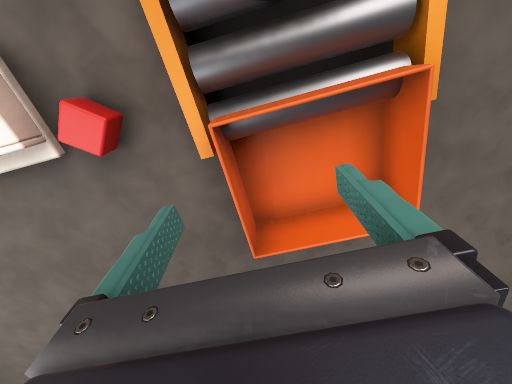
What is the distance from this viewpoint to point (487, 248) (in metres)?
0.407

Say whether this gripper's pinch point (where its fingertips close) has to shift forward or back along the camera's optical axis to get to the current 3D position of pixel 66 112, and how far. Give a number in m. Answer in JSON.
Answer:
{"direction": "forward", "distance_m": 0.098}

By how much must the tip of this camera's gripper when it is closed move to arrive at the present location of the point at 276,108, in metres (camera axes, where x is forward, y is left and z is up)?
(0.054, -0.020, 0.082)

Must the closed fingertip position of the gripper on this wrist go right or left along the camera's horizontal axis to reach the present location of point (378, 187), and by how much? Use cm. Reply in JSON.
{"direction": "right", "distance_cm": 6.1}

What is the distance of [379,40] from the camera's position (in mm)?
226

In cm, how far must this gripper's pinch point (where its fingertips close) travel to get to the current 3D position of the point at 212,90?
16.3

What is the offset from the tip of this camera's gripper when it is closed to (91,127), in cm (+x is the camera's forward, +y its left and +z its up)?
(10.6, 19.2, 8.0)

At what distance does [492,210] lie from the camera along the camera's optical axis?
1.208 feet

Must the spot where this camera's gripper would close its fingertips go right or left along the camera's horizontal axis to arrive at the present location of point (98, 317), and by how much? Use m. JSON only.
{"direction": "left", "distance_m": 0.045}

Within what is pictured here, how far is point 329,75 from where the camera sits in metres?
0.239

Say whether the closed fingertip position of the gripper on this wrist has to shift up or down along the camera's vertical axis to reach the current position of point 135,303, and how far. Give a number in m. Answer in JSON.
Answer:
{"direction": "down", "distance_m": 0.029}

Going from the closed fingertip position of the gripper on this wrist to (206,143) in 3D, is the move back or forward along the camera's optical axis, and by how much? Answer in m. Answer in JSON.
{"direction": "forward", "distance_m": 0.101}

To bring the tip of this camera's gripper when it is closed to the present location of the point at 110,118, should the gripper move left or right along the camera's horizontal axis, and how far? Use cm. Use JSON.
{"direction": "left", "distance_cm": 17.3}

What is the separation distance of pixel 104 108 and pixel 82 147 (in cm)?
5.5

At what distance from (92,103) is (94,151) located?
60 millimetres

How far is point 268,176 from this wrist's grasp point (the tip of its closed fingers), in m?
0.170

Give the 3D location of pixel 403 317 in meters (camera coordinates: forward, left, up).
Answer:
(0.045, -0.030, -0.026)

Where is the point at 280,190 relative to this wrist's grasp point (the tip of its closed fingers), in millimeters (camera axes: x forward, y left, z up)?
(178, -37, 6)

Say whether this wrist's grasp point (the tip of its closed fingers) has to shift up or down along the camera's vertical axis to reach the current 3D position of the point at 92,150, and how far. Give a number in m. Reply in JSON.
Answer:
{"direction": "up", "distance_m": 0.055}

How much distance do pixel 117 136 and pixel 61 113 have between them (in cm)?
5.9
